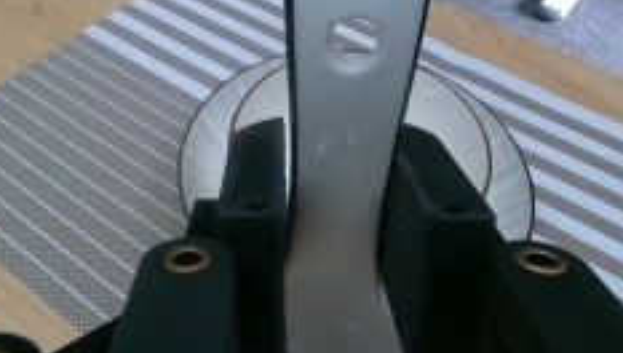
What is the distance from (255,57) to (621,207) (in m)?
0.24

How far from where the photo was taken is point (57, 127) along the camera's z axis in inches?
13.50

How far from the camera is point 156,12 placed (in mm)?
419

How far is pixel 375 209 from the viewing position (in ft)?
0.31

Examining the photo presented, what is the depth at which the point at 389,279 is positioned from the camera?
0.09 metres

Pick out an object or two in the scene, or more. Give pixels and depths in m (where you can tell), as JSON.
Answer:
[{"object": "saucer", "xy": [493, 172]}, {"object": "striped placemat", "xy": [54, 156], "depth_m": 0.329}, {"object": "white ceramic spoon", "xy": [354, 92], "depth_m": 0.085}]

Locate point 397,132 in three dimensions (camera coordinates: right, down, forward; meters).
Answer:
(0.013, -0.007, 0.089)

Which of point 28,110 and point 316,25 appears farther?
point 28,110

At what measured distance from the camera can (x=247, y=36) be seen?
0.41 meters

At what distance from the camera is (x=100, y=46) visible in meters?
0.39

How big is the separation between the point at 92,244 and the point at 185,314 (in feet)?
0.84

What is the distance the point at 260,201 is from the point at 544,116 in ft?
1.14

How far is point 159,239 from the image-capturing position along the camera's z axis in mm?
302

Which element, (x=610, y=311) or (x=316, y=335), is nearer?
(x=610, y=311)

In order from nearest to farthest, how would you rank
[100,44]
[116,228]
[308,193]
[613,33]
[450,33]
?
1. [308,193]
2. [116,228]
3. [100,44]
4. [450,33]
5. [613,33]

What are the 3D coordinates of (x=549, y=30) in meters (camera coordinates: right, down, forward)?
(0.591, -0.366, 1.472)

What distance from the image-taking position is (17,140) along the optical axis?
13.13 inches

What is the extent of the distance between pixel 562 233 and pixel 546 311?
0.29 meters
